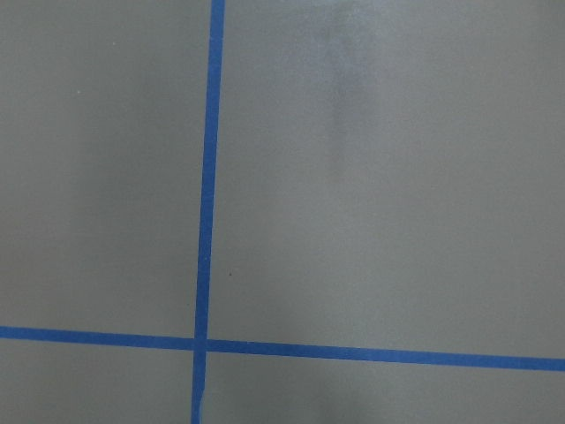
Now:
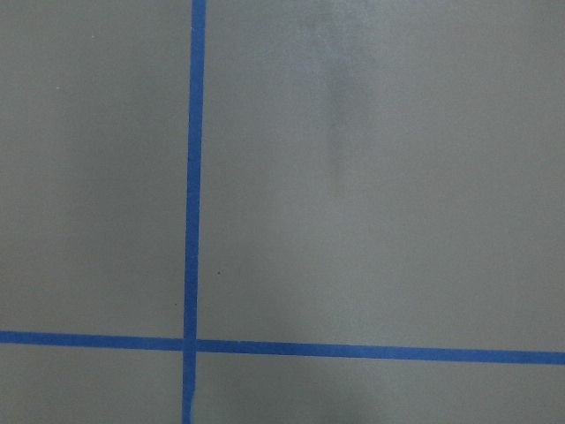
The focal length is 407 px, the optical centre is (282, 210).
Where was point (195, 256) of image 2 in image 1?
[208, 258]
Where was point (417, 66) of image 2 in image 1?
[427, 78]
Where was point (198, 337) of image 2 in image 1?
[208, 337]
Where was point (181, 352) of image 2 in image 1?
[192, 352]
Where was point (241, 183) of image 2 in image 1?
[254, 187]
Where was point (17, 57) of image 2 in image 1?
[40, 62]
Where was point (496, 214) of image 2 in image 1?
[502, 222]
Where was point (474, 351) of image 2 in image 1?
[479, 356]
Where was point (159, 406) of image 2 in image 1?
[169, 405]
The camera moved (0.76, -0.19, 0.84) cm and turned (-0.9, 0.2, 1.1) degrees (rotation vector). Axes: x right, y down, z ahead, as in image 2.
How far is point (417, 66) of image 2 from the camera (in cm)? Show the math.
Same point in image 1: (427, 78)
Lens distortion: small
With the camera's turn undone = (427, 78) rotated by (0.9, -0.2, -1.1) degrees = (424, 68)
Shift in x = 424 - 417 = 7 px, too small to triangulate
Estimated depth ≈ 29.7 cm
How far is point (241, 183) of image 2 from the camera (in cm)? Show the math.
Same point in image 1: (254, 187)
Lens distortion: small
With the camera's turn undone = (254, 187) rotated by (0.9, -0.2, -1.1) degrees = (252, 181)
Shift in x = 252 - 241 = 11 px
Pixels from centre = 252 - 282 = -30 px
Depth = (focal length × move right - pixels from centre × move ahead) / shift = (407 × 0.76 - (-30) × 0.84) / 11 = (309.32 - (-25.2)) / 11 = 334.52 / 11 = 30.4 cm
